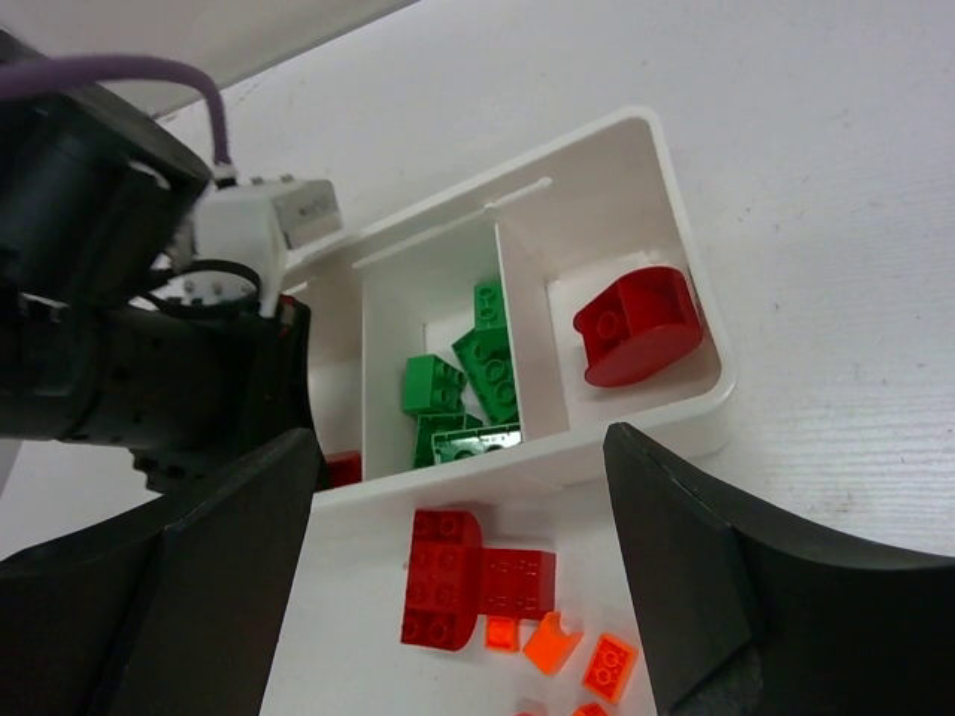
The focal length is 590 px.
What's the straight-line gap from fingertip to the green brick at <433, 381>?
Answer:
7.2 in
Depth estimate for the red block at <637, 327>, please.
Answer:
10.3 in
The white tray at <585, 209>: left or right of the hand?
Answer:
right
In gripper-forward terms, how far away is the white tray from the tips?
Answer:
6.8 in
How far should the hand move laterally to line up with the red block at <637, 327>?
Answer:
3.0 in right
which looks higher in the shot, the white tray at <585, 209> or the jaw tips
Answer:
the white tray at <585, 209>
